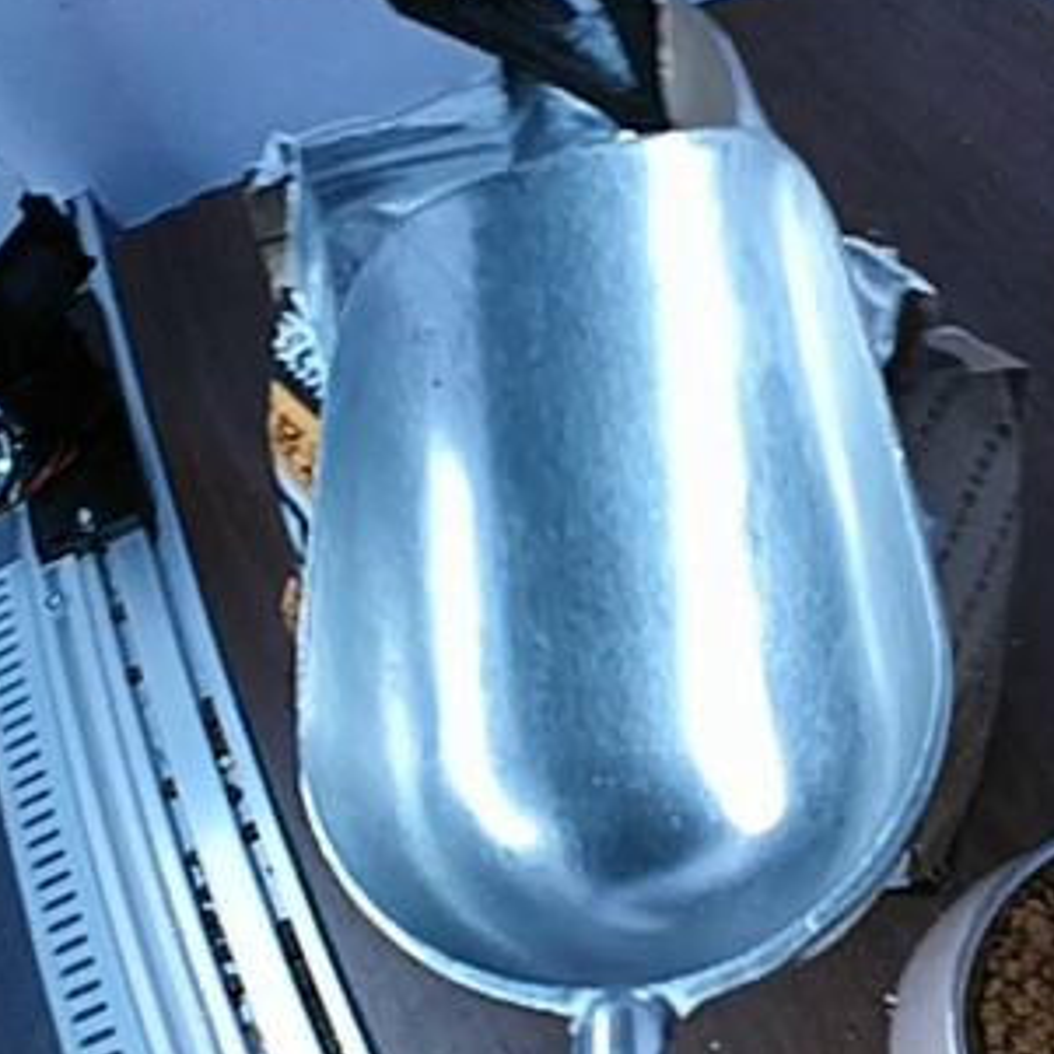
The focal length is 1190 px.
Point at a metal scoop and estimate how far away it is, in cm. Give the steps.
Position in the image: (628, 695)
Edge pixels: (319, 830), (948, 679)
Span in the image = sqrt((948 - 319)^2 + (830 - 679)^2) = 647 px
True span ≈ 6.1 cm
Distance from the camera = focal length * true span / span in the image = 1190 * 6.1 / 647 = 11.2 cm
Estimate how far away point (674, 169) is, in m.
0.136
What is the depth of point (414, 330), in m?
0.136
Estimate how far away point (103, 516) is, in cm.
58.6
